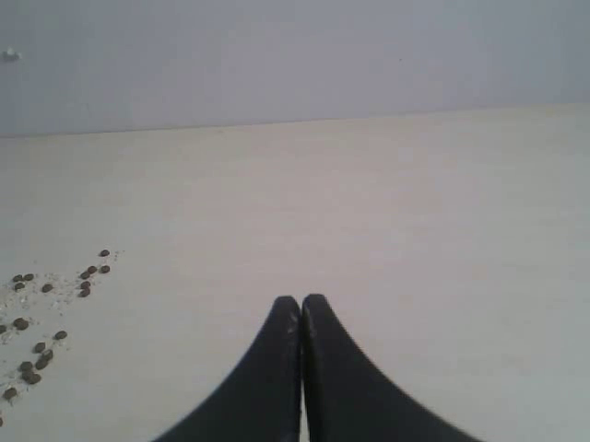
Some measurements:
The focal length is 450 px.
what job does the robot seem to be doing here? it looks like it's gathering or picking up small bean-like bits from a table.
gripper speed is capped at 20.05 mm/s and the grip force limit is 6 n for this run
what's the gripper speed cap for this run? 20.05 mm/s
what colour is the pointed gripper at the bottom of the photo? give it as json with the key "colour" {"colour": "black"}
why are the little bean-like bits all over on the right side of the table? they're on the left, not the right
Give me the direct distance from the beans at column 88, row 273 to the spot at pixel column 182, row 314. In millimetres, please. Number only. 115
